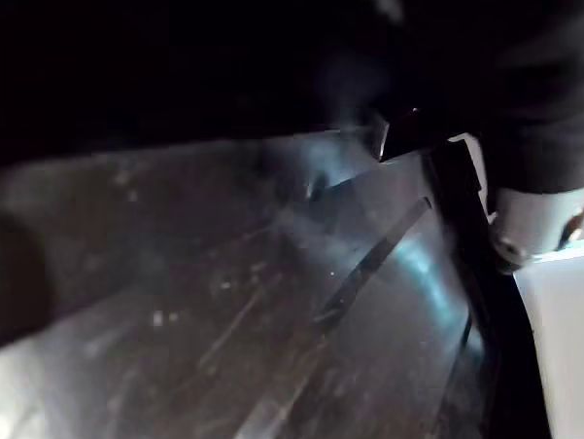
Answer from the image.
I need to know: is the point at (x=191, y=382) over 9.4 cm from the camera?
no
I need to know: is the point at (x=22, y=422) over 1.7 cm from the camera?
yes
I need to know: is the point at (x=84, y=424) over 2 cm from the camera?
yes
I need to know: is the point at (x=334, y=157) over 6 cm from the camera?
yes
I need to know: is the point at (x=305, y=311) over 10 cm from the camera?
no
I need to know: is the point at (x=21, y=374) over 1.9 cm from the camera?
yes
